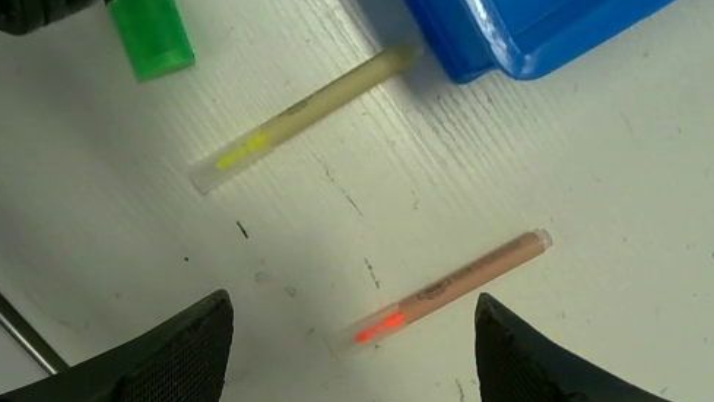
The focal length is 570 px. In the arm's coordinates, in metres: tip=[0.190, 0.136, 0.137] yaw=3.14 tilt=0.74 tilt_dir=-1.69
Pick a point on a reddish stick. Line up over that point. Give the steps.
Reddish stick: pixel (451, 281)
Where the gripper would land: (334, 233)
Gap right in the image ≈ 0.059 m
Gap up in the image ≈ -0.024 m
Image right, in the arm's axes = (cos(yaw), sin(yaw)) = (cos(3.14), sin(3.14)) = (-1.000, 0.002)
Image up, in the arm's axes = (-sin(yaw), cos(yaw)) = (-0.002, -1.000)
Move = gap right × image right + gap up × image up = 0.059 × (-1.000, 0.002) + (-0.024) × (-0.002, -1.000) = (-0.059, 0.024) m
Target = tip + move = (0.190, 0.136) + (-0.059, 0.024) = (0.131, 0.160) m
Distance to move = √((-0.059)² + 0.024²) = 0.064 m
Already lined up (within 0.02 m)? 0.064 ≥ 0.02, so no
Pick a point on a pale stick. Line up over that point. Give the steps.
Pale stick: pixel (305, 120)
Where the gripper would land: (334, 233)
Gap right in the image ≈ -0.012 m
Gap up in the image ≈ 0.053 m
Image right, in the arm's axes = (cos(yaw), sin(yaw)) = (cos(3.14), sin(3.14)) = (-1.000, 0.002)
Image up, in the arm's axes = (-sin(yaw), cos(yaw)) = (-0.002, -1.000)
Move = gap right × image right + gap up × image up = -0.012 × (-1.000, 0.002) + 0.053 × (-0.002, -1.000) = (0.012, -0.053) m
Target = tip + move = (0.190, 0.136) + (0.012, -0.053) = (0.202, 0.083) m
Distance to move = √(0.012² + (-0.053)²) = 0.054 m
Already lined up (within 0.02 m)? 0.054 ≥ 0.02, so no
